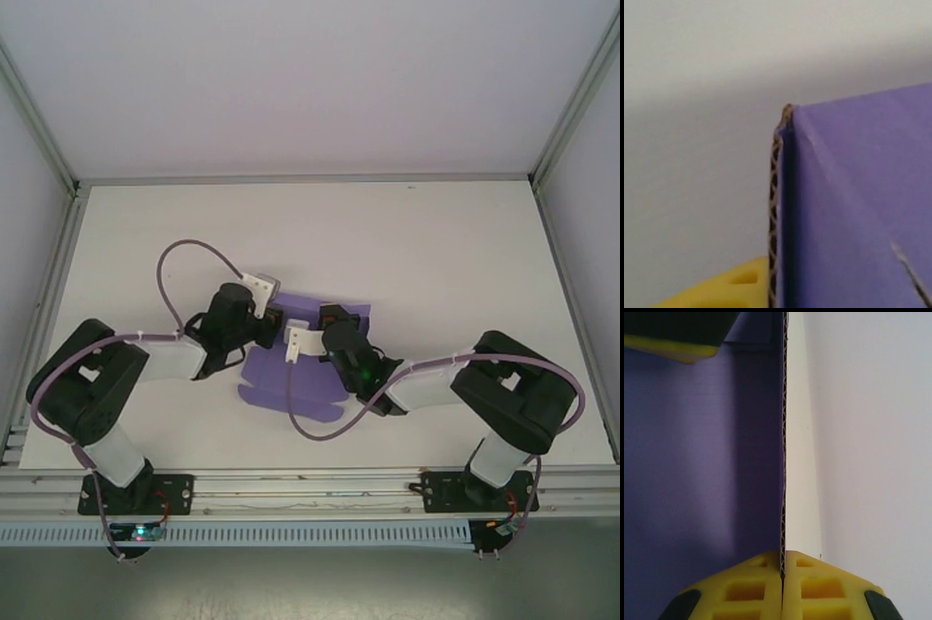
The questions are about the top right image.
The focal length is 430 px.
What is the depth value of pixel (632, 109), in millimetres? 157 mm
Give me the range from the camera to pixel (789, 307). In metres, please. 0.076 m
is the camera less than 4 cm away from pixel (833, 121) no
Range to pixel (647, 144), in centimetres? 15.3 cm
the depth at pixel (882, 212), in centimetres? 6.5 cm
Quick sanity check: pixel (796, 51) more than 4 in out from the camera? yes
